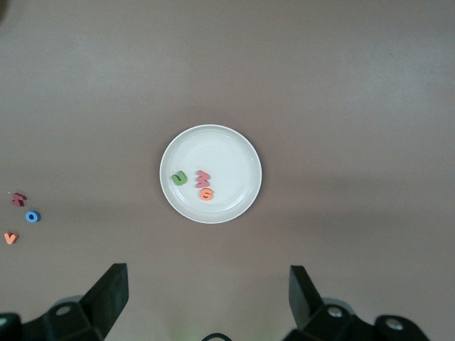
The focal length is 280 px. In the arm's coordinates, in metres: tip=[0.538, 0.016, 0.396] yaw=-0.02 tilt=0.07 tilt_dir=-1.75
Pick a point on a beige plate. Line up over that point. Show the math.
Beige plate: at (220, 153)
Going straight down, the gripper lands at: (224, 164)
Error right in the picture: about -0.006 m
Error up in the picture: about 0.023 m
Picture right, in the arm's axes = (cos(yaw), sin(yaw)) = (cos(-0.02), sin(-0.02)) = (1.000, -0.020)
Picture up, in the arm's axes = (-sin(yaw), cos(yaw)) = (0.020, 1.000)
Move = error right * picture right + error up * picture up = -0.006 * (1.000, -0.020) + 0.023 * (0.020, 1.000) = (-0.006, 0.023) m
New position = tip + move = (0.538, 0.016) + (-0.006, 0.023) = (0.532, 0.039) m
Distance to move = sqrt((-0.006)^2 + 0.023^2) = 0.024 m
Lined up already (within 0.02 m)? 0.024 >= 0.02, so no
